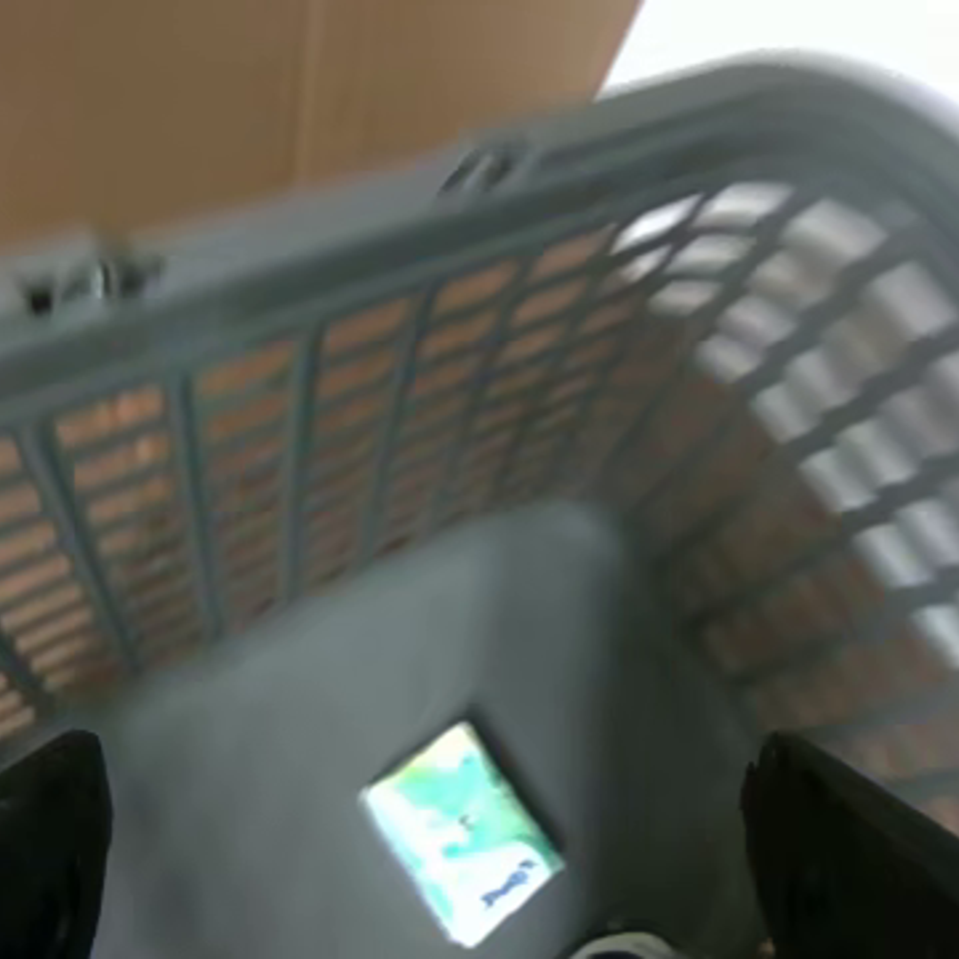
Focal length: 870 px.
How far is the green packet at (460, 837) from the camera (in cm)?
38.6
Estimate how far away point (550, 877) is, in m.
0.381
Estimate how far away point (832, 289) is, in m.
0.294
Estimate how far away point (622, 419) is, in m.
0.391
